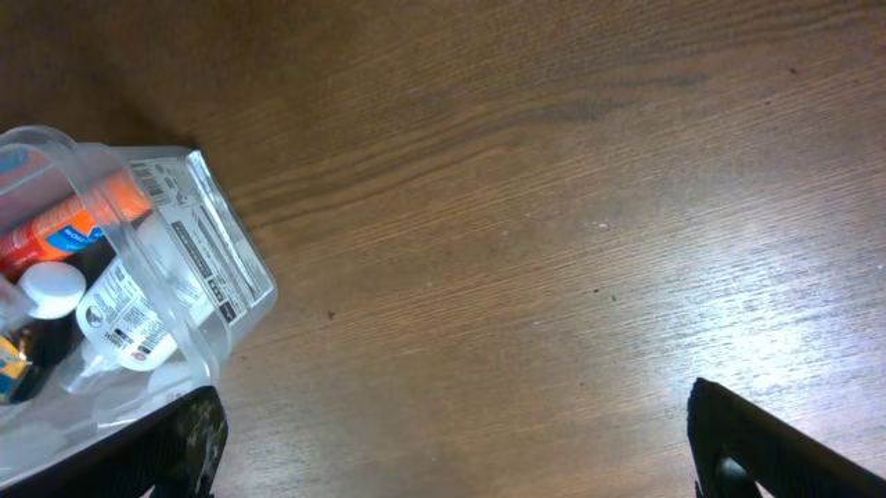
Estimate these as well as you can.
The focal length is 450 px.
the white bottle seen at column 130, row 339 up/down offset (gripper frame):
9.2 centimeters down.
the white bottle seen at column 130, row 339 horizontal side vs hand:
Left.
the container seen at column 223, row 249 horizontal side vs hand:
Left.
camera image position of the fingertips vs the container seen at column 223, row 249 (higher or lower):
Lower.
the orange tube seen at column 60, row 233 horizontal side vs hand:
Left.
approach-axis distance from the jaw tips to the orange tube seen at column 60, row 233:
16.4 centimeters.
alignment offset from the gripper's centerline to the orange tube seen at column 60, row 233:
22.0 centimeters left / 2.8 centimeters down.
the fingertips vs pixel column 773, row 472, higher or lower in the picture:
Higher.
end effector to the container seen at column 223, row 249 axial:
15.0 centimeters.
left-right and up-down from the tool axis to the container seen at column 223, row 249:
11.9 centimeters left / 3.2 centimeters down.
